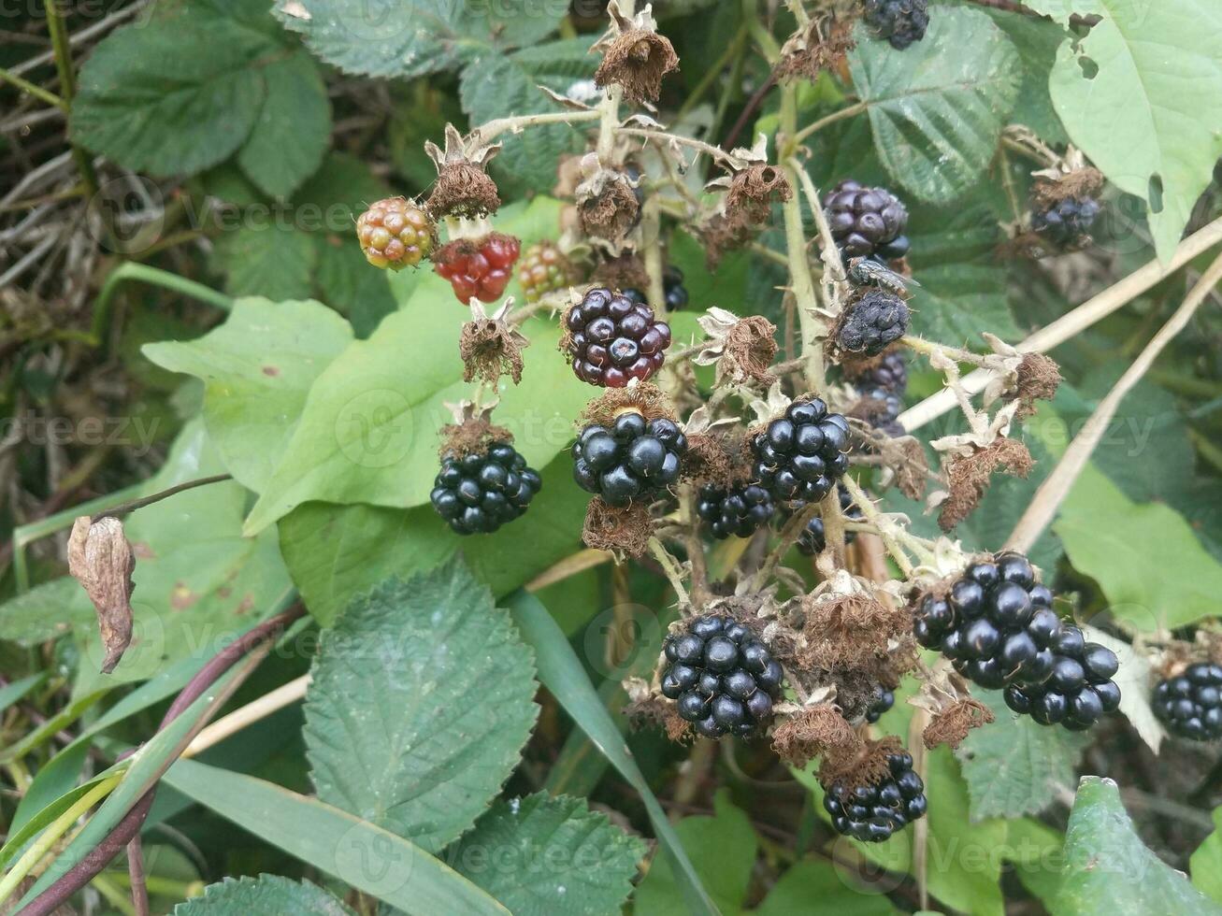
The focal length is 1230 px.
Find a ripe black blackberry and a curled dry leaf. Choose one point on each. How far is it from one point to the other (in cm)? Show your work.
Ripe black blackberry: pixel (994, 623), depth ≈ 16.5 cm
Curled dry leaf: pixel (106, 580), depth ≈ 20.5 cm
Difference across the image ≈ 13.5 cm
Depth difference = 20.5 - 16.5 = 4.0 cm
Straight-line distance = √(difference across the image² + depth difference²) = √(13.5² + 4.0²) = 14.1 cm
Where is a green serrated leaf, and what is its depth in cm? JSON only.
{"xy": [419, 706], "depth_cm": 21.2}
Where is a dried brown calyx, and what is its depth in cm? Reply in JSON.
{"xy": [462, 178], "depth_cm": 19.0}
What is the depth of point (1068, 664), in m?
0.171
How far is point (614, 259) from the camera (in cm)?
21.4
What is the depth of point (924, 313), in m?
0.246
